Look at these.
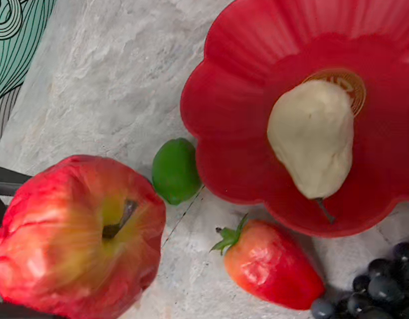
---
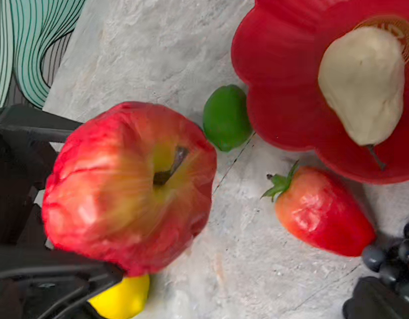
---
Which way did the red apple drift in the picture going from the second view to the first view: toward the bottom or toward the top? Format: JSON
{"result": "toward the bottom"}
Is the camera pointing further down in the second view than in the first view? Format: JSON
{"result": "yes"}
